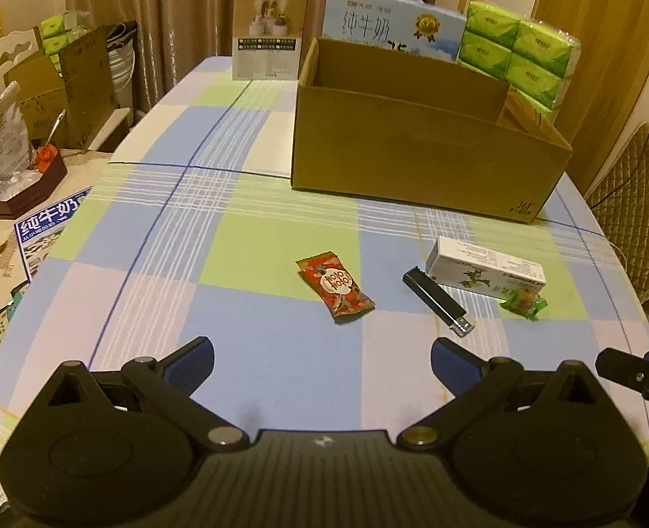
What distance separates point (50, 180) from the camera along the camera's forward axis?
2.237 feet

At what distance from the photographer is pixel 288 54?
539mm

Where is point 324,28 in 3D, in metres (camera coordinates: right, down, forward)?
(0.001, -0.462, 0.536)

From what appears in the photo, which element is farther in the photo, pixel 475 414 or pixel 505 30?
pixel 505 30

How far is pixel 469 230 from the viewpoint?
1.230 ft

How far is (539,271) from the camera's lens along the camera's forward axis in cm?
29.2

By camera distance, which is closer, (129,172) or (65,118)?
(129,172)

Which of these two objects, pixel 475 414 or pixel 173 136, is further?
pixel 173 136

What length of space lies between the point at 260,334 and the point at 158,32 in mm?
1599

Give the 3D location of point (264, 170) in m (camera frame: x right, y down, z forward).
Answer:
(-0.075, -0.115, 0.396)

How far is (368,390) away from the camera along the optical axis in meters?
0.239

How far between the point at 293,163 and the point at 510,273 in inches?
9.95

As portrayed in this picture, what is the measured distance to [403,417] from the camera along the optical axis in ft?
0.745

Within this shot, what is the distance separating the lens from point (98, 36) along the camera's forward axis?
2.627 feet

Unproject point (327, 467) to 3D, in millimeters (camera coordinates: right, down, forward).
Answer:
(1, 37, 52)

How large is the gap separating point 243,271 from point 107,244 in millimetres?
154

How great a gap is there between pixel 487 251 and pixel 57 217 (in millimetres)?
735

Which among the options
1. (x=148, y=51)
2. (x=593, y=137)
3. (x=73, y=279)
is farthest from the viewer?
(x=148, y=51)

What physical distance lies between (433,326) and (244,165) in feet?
0.953

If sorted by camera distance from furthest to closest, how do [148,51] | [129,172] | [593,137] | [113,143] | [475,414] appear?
[148,51], [113,143], [593,137], [129,172], [475,414]

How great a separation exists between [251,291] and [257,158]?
20.4 centimetres

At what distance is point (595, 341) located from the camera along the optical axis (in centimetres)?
28.6

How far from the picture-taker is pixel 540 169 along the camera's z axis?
0.327 meters
